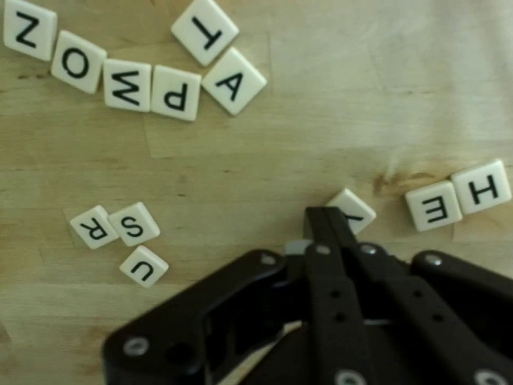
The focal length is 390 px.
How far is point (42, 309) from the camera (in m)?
0.22
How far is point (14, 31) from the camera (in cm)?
15.1
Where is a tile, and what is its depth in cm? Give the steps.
Position in the image: (79, 55)
Endpoints: (55, 51), (100, 73)
Size in the image = sqrt((100 - 55)**2 + (73 - 51)**2) = 50 px
Physical size ~ 1.9 cm
Distance = focal length * physical size / size in the image = 390 * 1.9 / 50 = 14.8 cm
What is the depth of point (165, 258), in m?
0.20
